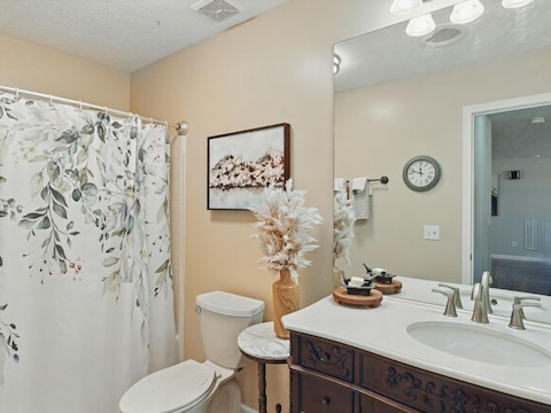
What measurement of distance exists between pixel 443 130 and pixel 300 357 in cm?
106

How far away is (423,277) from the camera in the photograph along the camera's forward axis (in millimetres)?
1417

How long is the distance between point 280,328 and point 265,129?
1.03 metres

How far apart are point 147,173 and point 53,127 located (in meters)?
0.56

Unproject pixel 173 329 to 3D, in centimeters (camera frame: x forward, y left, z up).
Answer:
(225, 70, -85)

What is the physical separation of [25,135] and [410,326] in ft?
6.55

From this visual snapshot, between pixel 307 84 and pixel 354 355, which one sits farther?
pixel 307 84

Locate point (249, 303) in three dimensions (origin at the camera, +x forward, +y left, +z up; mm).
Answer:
(1797, 142, -531)

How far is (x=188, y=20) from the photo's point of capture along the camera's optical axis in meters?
1.90

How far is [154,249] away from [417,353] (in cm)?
171

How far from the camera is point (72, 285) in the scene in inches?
71.4

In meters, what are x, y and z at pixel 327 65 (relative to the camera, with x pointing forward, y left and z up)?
(1.62, -0.26, 0.69)

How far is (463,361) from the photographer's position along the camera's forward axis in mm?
896

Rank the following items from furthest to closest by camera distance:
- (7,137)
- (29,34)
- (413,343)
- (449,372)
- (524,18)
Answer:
(29,34) > (7,137) > (524,18) > (413,343) > (449,372)

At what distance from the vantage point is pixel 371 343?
1.01 metres

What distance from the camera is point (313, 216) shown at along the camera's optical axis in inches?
57.9

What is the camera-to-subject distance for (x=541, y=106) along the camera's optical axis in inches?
46.2

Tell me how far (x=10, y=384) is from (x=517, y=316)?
226cm

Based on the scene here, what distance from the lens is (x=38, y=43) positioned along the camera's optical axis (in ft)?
7.17

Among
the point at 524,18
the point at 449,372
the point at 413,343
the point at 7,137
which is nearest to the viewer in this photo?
the point at 449,372

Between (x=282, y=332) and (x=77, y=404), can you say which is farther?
(x=77, y=404)

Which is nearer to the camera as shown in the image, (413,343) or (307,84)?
(413,343)

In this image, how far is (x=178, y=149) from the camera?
231 centimetres
